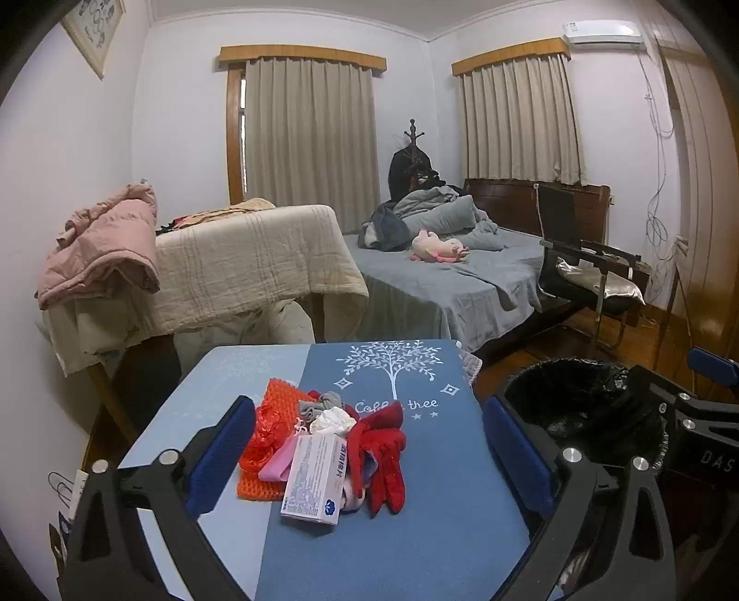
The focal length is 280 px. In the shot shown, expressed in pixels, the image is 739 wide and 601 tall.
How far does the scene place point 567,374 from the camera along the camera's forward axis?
45.4 cm

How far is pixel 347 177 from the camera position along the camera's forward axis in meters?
2.731

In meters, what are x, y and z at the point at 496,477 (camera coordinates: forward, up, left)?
(0.290, -0.206, -0.161)

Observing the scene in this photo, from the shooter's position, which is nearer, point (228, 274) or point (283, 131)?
point (228, 274)

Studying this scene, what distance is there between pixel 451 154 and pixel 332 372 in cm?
342.1

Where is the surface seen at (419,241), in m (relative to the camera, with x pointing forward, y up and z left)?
(1.451, 0.392, -0.266)

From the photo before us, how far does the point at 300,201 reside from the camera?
258.2 centimetres

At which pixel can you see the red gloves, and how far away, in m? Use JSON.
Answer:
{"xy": [384, 456], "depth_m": 0.292}

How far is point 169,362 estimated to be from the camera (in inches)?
57.86

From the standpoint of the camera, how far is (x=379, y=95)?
2.543 m

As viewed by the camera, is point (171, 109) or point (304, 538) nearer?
point (304, 538)

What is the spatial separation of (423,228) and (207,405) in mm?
1663

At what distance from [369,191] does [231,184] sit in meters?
1.475

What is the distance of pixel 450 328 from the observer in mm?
1011

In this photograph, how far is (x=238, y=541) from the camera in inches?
8.54

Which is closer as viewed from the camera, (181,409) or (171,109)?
(181,409)

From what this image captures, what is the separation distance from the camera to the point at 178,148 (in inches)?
71.23

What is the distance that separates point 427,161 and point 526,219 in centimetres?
135.4
